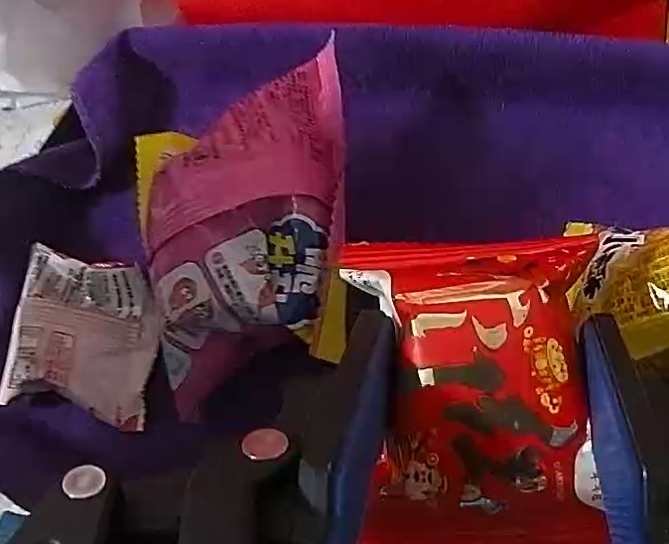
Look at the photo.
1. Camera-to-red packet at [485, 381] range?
roughly 0.106 m
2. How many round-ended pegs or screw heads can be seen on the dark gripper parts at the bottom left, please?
Two round ends.
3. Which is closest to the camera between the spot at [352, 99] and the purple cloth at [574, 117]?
the purple cloth at [574, 117]
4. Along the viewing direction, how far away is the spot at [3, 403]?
roughly 0.218 m
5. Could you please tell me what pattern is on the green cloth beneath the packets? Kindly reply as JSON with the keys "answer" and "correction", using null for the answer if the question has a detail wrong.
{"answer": null, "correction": "The cloth beneath the packets is purple, not green, and it looks plain."}
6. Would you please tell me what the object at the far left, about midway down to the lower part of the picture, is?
It is a small, pale pinkish-white wrapped packet with printing on it.
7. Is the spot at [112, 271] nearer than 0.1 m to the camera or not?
nope
